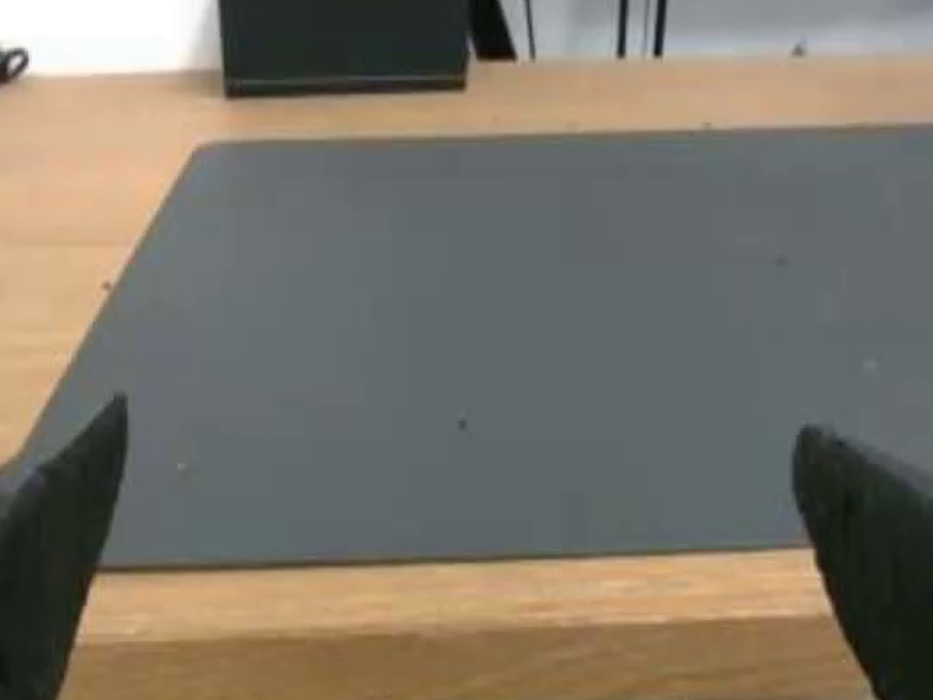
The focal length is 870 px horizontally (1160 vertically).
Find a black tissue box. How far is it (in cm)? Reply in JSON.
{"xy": [334, 7], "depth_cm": 69.0}
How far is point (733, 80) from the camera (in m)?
0.722
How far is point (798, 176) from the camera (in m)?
0.517
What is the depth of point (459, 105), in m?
0.679
